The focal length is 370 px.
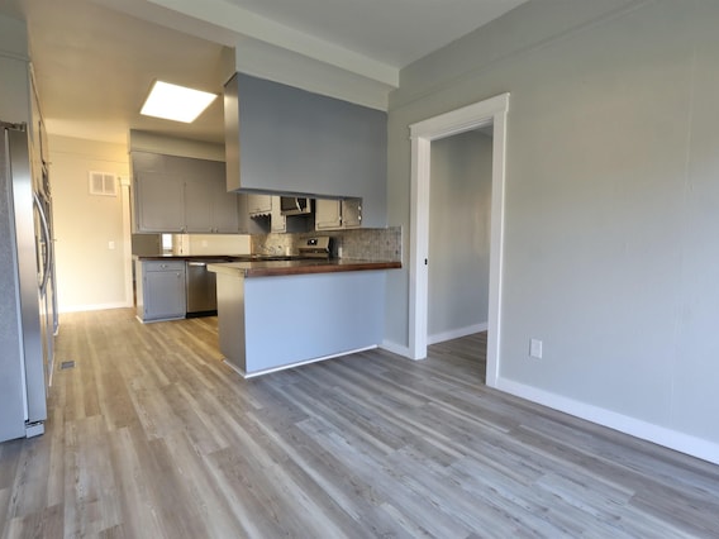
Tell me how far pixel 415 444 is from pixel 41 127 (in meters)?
4.65

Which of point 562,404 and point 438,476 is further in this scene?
point 562,404

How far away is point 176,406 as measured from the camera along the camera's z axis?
254 centimetres

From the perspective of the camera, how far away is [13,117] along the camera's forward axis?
2.57 meters

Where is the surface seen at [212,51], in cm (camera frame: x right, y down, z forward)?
(-118, -175, 301)

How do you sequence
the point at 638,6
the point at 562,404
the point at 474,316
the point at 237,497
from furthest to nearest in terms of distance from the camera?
1. the point at 474,316
2. the point at 562,404
3. the point at 638,6
4. the point at 237,497

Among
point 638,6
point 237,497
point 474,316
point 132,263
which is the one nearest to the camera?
point 237,497

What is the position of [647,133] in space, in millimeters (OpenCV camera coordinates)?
(1565, -739, 1976)

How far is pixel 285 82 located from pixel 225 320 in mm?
2097

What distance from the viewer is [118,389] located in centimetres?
285

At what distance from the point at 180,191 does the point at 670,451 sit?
6.07 metres

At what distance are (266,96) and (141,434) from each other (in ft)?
8.07

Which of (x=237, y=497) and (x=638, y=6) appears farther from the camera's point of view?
(x=638, y=6)

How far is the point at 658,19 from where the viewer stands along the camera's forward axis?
191cm

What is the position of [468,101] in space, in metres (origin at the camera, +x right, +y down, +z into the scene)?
(0.86, -1.31, 2.88)

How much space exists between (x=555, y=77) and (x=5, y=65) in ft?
11.8

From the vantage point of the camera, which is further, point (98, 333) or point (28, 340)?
point (98, 333)

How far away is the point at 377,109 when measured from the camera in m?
3.61

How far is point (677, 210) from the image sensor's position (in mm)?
1889

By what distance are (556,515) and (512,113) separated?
2.39m

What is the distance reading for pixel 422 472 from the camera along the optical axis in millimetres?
1797

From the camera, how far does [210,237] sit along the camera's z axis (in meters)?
6.81

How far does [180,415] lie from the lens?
241cm
